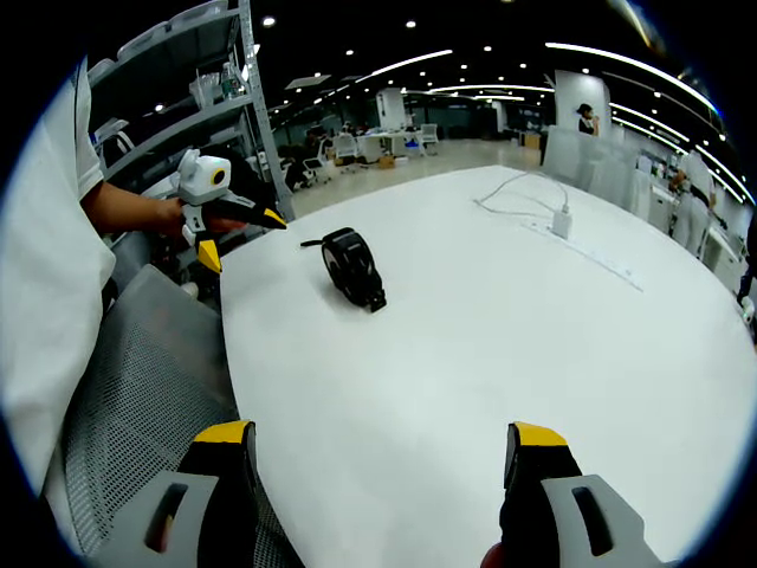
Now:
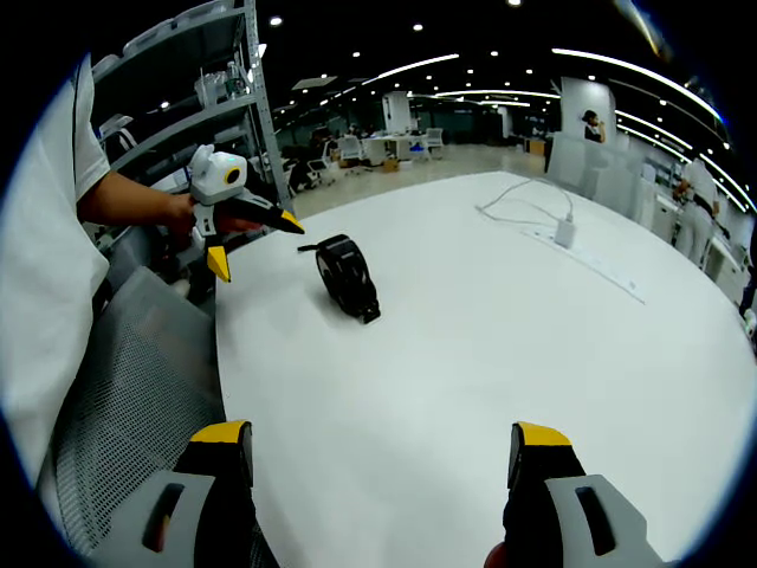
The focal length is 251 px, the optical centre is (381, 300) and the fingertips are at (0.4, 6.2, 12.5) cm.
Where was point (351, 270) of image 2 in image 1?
[358, 260]
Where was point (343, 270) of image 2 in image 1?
[350, 261]
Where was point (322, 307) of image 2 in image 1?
[329, 298]
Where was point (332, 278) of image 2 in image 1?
[339, 270]
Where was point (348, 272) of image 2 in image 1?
[355, 263]
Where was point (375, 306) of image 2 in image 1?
[381, 295]
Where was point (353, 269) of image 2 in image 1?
[359, 259]
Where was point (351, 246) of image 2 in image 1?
[357, 238]
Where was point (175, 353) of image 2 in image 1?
[184, 350]
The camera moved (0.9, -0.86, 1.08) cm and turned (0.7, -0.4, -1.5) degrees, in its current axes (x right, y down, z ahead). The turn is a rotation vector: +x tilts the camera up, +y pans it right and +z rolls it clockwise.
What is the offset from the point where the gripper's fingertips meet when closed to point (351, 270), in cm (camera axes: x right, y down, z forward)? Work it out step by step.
In image 1: (358, 260)
Lens distortion: too large to triangulate
Depth by eye ≈ 27.4 cm
Right of the camera = (x - centre x) × depth / focal length = (351 - 381) × 27.4 / 251 = -3.3 cm
Down from the camera = (y - centre y) × depth / focal length = (270 - 300) × 27.4 / 251 = -3.3 cm
Offset = (right, down, depth) - fingertips = (-3.3, -3.3, 27.4) - (0.4, 6.2, 12.5) = (-3.7, -9.5, 14.9) cm
Would the fingertips close on that exact spot? no
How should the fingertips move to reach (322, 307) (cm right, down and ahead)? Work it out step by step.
In image 1: (329, 298)
Lens distortion: small
With the camera's turn undone = (329, 298) rotated by (-0.7, 0.4, 1.5) degrees = (331, 300)
Parallax in x = 331 - 322 = 9 px, too small to triangulate
Depth by eye ≈ 33.0 cm
Right of the camera ≈ -7.9 cm
Down from the camera ≈ 0.8 cm
Offset = (right, down, depth) - fingertips = (-7.9, 0.8, 33.0) - (0.4, 6.2, 12.5) = (-8.3, -5.4, 20.5) cm
Would the fingertips close on that exact spot? no
